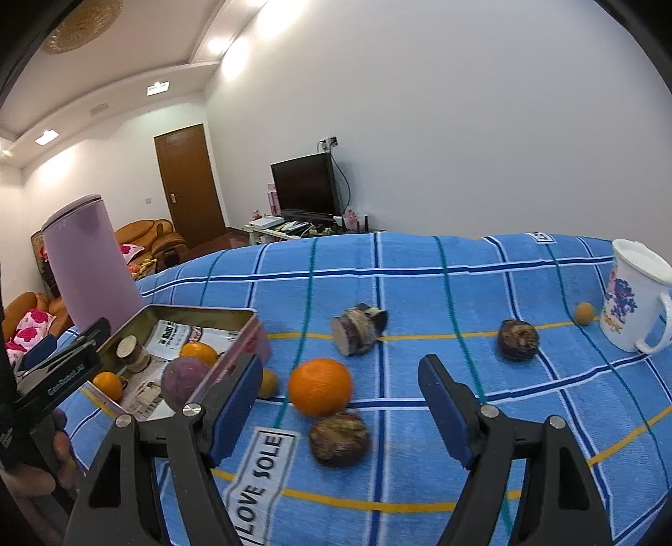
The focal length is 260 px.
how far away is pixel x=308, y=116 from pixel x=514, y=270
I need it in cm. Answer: 195.1 cm.
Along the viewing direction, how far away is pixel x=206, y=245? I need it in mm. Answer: 3734 mm.
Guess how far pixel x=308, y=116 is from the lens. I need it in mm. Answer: 1643 mm.
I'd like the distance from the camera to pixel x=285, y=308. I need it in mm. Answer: 292 mm.
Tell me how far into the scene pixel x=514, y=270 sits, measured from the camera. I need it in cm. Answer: 24.6 cm.
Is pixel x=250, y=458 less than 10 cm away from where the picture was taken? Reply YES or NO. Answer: NO.
